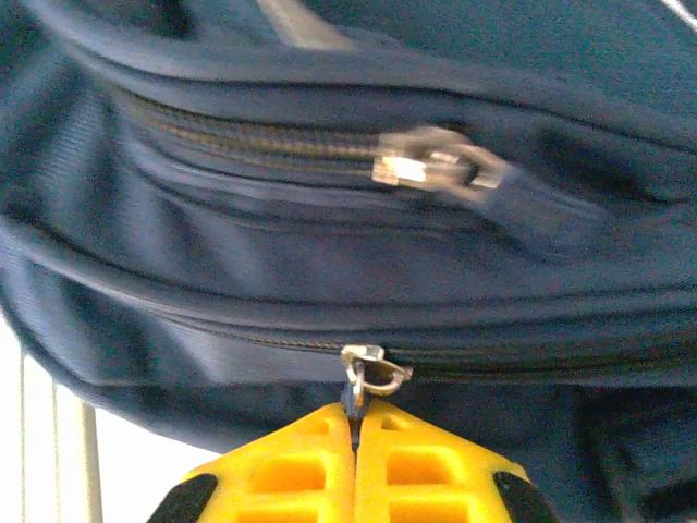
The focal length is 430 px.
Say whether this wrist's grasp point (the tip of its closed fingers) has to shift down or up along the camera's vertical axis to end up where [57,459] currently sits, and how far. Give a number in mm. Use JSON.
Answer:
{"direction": "down", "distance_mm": 93}

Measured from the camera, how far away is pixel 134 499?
0.839 ft

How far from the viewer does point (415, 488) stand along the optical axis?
0.200ft

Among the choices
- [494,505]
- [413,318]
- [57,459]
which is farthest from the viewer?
[57,459]

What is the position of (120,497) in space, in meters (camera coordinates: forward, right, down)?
(0.260, -0.140, 0.142)

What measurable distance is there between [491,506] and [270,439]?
0.122ft

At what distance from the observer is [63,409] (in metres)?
0.290

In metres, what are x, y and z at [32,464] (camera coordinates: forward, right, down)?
(0.287, -0.214, 0.134)

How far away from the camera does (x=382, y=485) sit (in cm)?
6.1

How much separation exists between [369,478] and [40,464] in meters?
0.322

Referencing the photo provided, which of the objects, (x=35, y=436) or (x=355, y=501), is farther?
(x=35, y=436)

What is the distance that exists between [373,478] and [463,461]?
0.015m

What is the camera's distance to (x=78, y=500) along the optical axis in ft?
0.882

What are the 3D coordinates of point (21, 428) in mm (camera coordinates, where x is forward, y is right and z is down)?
(299, -231, 115)

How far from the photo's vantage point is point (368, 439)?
73 millimetres

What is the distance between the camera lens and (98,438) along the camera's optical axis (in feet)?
0.912

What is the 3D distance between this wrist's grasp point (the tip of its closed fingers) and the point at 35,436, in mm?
305

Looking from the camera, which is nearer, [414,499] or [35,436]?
[414,499]

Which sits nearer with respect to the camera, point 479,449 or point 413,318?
point 479,449

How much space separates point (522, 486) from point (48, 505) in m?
0.330

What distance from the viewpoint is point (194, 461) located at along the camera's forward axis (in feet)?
0.818

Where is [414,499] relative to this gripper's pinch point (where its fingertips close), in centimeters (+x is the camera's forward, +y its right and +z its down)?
(-3.5, 0.8, -0.3)

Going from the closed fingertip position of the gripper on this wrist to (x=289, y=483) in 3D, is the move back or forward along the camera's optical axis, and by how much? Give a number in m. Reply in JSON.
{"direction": "back", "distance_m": 0.021}

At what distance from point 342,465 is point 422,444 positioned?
1.5cm

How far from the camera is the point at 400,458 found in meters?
0.071

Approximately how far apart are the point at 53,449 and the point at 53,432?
0.011m

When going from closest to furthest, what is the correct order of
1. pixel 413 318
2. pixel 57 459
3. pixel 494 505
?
pixel 494 505 → pixel 413 318 → pixel 57 459
